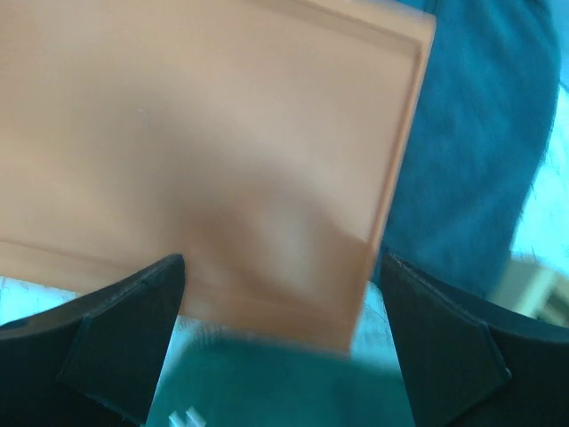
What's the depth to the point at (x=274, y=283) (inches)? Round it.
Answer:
6 inches
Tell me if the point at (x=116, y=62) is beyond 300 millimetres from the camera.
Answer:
no
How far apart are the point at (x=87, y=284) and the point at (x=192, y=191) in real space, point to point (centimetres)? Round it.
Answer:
6 centimetres
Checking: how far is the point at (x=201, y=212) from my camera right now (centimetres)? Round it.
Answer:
15 centimetres
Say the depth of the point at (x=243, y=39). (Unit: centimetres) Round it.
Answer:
15 centimetres
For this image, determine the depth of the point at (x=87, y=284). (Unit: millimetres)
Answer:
147 millimetres
